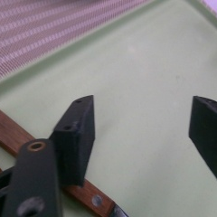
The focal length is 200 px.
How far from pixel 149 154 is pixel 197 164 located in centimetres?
5.0

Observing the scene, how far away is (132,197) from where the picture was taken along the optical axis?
13.8cm

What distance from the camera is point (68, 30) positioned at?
0.193 metres

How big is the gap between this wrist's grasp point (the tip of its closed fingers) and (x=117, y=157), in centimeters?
5.2

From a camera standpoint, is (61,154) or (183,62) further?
(183,62)

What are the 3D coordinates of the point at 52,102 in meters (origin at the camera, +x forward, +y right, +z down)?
(0.149, -0.041, -0.004)

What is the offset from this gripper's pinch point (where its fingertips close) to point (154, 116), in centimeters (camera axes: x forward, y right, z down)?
(6.8, 2.4, 0.5)

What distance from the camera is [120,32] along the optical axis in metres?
0.213

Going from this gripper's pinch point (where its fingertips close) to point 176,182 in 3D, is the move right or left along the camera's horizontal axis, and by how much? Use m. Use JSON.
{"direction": "right", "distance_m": 0.038}

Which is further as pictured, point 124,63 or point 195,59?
point 195,59

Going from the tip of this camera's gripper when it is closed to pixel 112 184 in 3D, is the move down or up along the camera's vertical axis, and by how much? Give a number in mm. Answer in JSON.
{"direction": "down", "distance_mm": 51}

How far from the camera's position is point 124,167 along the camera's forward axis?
0.146m

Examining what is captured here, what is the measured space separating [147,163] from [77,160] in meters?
0.093

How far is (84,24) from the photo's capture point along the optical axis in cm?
20.5

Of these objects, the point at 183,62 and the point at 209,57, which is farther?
the point at 209,57

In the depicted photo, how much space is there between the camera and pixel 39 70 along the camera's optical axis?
0.502ft

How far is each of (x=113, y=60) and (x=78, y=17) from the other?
0.061 meters

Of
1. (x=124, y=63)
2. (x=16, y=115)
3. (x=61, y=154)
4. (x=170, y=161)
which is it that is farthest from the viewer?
(x=124, y=63)

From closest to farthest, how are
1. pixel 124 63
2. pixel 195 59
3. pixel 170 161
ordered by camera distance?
pixel 170 161 → pixel 124 63 → pixel 195 59

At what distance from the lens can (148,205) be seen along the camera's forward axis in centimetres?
13.9

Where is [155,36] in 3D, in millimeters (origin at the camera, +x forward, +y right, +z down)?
(234, 58, -87)

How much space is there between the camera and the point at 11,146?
119 millimetres

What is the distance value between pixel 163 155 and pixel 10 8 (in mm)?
186

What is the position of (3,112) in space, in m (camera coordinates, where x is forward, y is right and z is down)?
(0.127, -0.065, 0.003)

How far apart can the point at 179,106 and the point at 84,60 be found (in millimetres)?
104

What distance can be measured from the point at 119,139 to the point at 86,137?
2.78 inches

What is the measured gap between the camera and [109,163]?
0.471 ft
